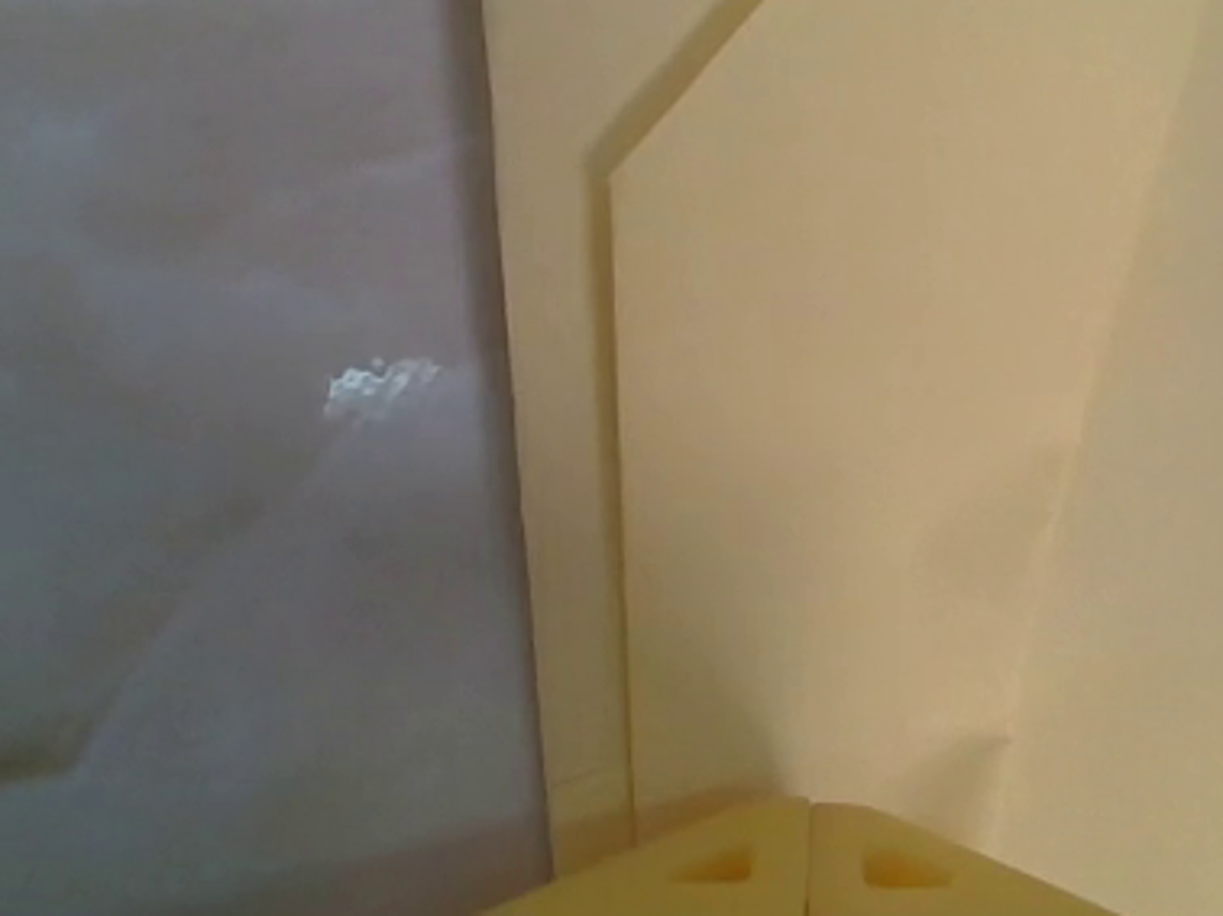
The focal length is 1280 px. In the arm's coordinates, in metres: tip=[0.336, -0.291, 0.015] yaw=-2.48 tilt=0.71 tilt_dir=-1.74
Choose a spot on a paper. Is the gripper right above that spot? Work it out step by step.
Paper: pixel (1017, 267)
Going straight down, the gripper lands at: (794, 860)
Gap right in the image ≈ 0.019 m
Gap up in the image ≈ 0.046 m
Image right, in the arm's axes = (cos(yaw), sin(yaw)) = (cos(-2.48), sin(-2.48)) = (-0.789, -0.614)
Image up, in the arm's axes = (-sin(yaw), cos(yaw)) = (0.614, -0.789)
Move = gap right × image right + gap up × image up = 0.019 × (-0.789, -0.614) + 0.046 × (0.614, -0.789) = (0.013, -0.048) m
Goal = tip + move = (0.336, -0.291) + (0.013, -0.048) = (0.349, -0.339) m
Distance to move = √(0.013² + (-0.048)²) = 0.050 m
Lined up (within 0.02 m)? 0.050 ≥ 0.02, so no
